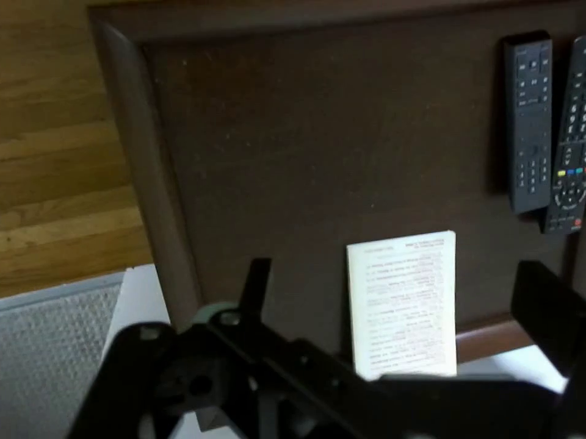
the point at (246, 130) distance from viewpoint: 40.8 centimetres
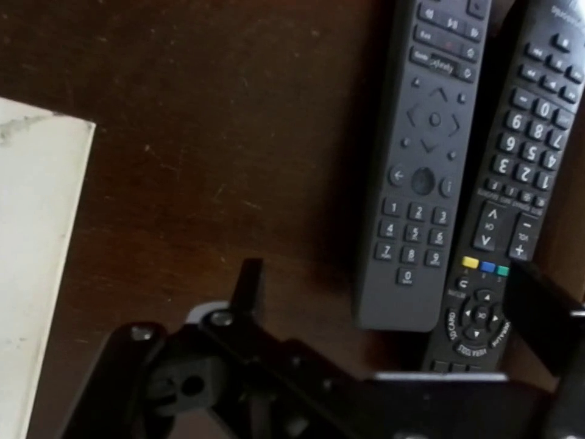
the point at (35, 61) distance from viewpoint: 15.5 centimetres
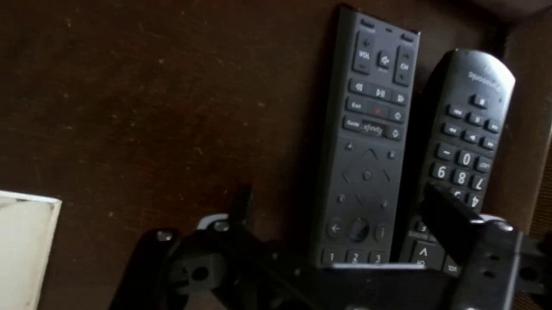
the point at (229, 13) distance from viewpoint: 15.0 centimetres
